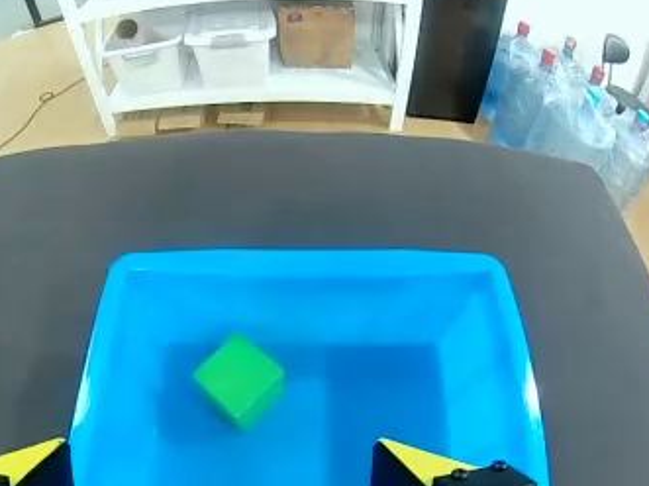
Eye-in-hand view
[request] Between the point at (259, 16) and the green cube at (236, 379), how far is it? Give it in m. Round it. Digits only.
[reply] 1.4
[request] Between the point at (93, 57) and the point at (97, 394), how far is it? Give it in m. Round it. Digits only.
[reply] 1.5
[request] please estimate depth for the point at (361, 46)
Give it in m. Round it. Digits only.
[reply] 1.6
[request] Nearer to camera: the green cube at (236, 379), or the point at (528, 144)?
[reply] green cube at (236, 379)
